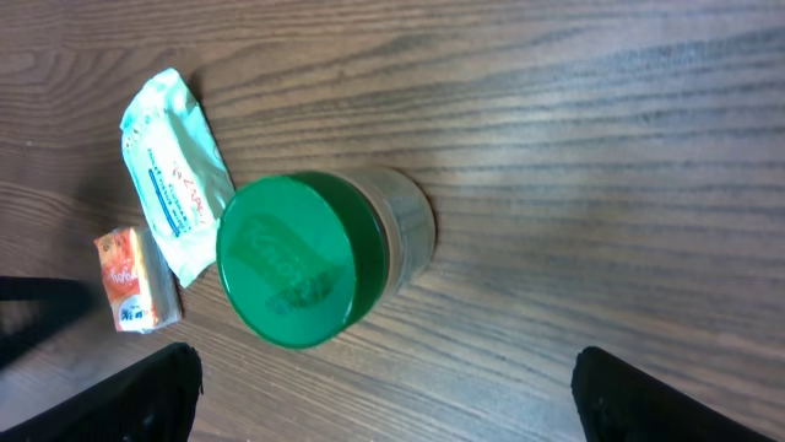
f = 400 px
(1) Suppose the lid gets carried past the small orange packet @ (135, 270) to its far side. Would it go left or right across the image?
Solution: Left.
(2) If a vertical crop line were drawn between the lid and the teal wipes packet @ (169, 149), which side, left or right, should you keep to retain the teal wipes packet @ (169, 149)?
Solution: Left.
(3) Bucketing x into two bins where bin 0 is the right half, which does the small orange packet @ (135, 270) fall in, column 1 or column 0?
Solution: Column 1.
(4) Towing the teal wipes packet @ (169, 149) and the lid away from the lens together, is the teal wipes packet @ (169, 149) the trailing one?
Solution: No.
